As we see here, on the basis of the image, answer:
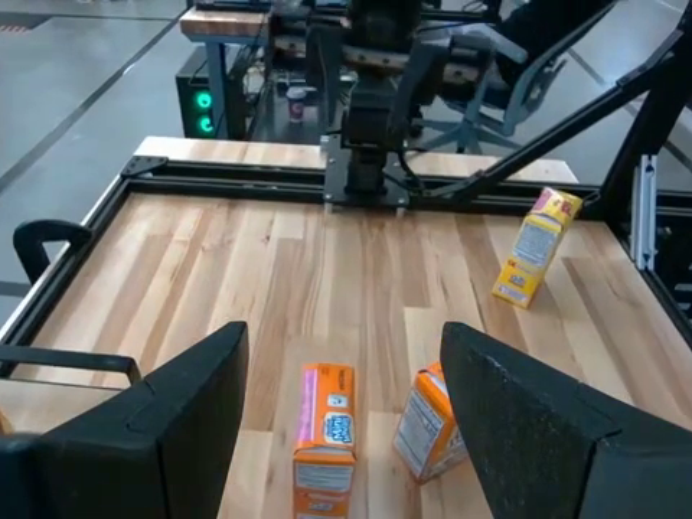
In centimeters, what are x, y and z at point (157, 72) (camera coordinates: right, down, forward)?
(-146.5, -145.5, 352.4)

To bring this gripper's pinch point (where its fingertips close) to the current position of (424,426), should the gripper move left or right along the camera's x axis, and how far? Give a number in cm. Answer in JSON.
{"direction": "right", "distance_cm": 5.8}

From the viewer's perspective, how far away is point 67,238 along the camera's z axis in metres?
0.577

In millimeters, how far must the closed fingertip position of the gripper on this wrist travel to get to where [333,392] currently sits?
222

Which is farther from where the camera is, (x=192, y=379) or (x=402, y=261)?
(x=402, y=261)

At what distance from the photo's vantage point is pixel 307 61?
392mm

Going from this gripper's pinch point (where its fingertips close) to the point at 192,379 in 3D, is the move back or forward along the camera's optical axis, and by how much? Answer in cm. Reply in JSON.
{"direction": "back", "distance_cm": 3.7}

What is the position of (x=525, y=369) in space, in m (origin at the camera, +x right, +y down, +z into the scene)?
(0.031, 0.019, 0.082)

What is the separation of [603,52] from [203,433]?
458.1cm

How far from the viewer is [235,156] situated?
80.8cm

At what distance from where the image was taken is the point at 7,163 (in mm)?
2398

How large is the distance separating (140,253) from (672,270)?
2.662 feet

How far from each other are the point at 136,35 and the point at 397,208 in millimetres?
4554

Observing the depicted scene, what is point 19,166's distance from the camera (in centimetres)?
237.9

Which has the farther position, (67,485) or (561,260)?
(561,260)

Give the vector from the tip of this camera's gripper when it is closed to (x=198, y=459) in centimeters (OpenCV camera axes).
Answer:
(-2.4, 1.1, -4.0)

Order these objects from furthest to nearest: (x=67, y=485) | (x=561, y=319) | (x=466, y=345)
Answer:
(x=561, y=319)
(x=466, y=345)
(x=67, y=485)

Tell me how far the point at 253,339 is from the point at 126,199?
0.349 m

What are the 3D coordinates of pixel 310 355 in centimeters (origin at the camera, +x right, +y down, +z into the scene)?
(-3.9, 10.3, 50.1)

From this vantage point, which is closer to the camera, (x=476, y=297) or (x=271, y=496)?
(x=271, y=496)

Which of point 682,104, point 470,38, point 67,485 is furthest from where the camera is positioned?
point 682,104

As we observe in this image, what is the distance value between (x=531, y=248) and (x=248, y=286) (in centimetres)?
33.0

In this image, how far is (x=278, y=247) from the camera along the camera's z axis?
24.98 inches

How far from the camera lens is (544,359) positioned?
0.522 metres

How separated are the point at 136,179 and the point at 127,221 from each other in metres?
0.087

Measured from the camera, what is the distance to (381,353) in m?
0.511

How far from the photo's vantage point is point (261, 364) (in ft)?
1.598
